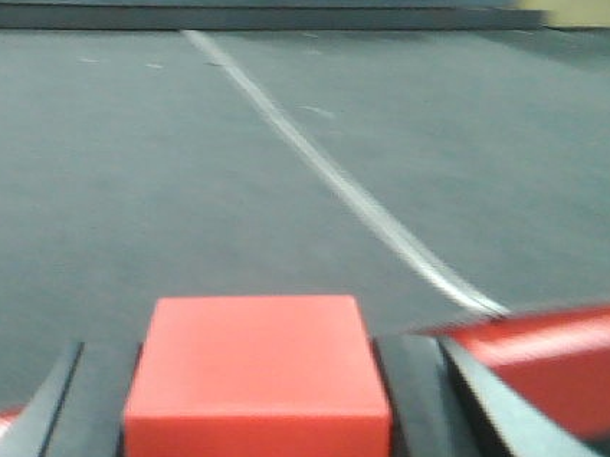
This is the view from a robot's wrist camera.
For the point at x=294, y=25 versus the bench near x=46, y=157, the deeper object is the point at x=294, y=25.
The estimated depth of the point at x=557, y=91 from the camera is 113.6 cm.
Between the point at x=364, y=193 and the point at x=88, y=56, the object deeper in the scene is the point at x=88, y=56.
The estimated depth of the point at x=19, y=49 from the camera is 108.0 cm.
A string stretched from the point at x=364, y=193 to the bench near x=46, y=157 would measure 33.6 cm.
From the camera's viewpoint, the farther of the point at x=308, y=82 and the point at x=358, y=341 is the point at x=308, y=82.
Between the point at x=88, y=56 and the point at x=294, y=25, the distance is 42.8 cm.
